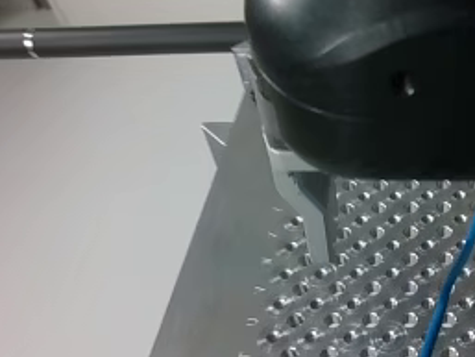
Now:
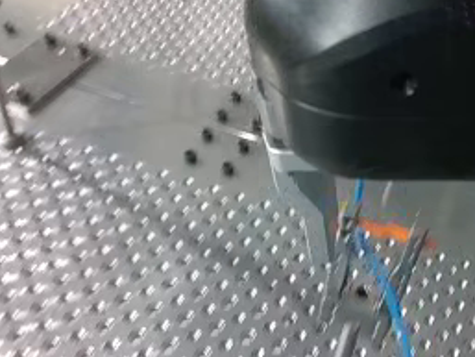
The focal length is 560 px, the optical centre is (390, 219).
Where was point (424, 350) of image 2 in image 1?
out of view
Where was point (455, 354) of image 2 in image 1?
out of view
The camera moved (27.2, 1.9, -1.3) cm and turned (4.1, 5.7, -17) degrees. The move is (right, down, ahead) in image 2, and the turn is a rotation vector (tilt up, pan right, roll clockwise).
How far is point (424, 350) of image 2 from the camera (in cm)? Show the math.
Same point in image 1: out of view, so can't triangulate
Depth by eye ≈ 36.5 cm
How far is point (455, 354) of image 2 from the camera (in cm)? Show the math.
Same point in image 1: out of view, so can't triangulate
Depth by eye ≈ 37.2 cm
